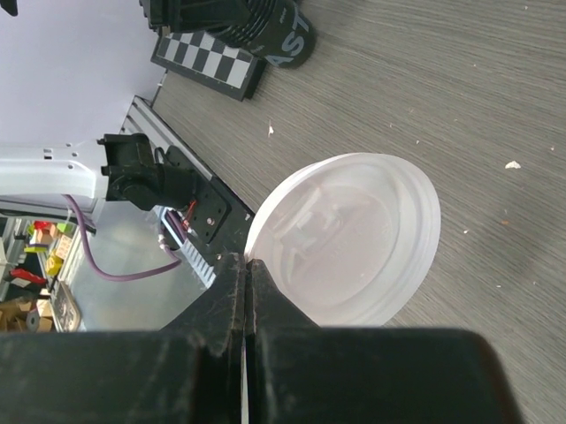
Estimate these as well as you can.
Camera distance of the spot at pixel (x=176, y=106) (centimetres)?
66.7
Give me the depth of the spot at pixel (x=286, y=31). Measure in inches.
16.6
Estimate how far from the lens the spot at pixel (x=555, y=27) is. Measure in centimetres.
31.2
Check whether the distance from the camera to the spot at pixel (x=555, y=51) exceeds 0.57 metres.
No
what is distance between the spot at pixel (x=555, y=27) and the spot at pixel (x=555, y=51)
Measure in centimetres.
2.0
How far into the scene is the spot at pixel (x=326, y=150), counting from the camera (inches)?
17.3
